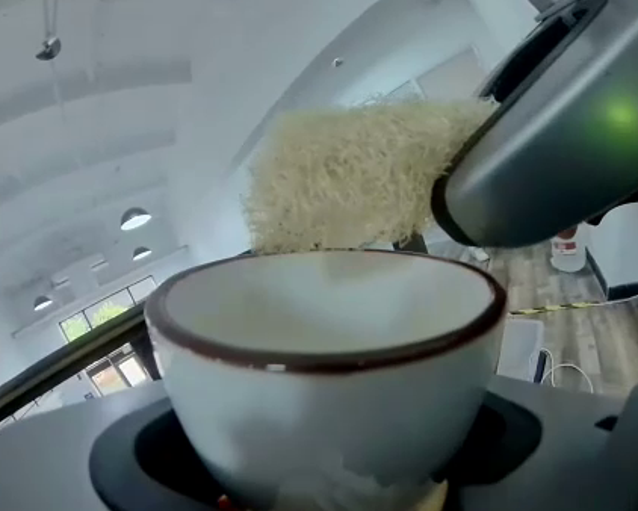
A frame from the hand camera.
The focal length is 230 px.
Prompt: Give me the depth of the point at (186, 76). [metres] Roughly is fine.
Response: It's roughly 2.61 metres from the lens.

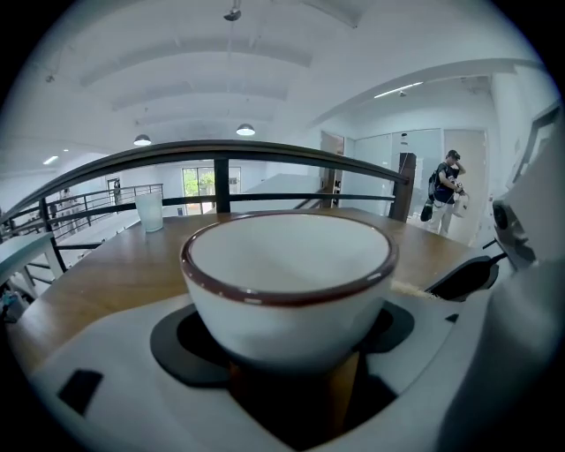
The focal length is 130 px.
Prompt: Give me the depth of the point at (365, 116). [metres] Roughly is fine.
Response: It's roughly 2.88 metres from the lens.

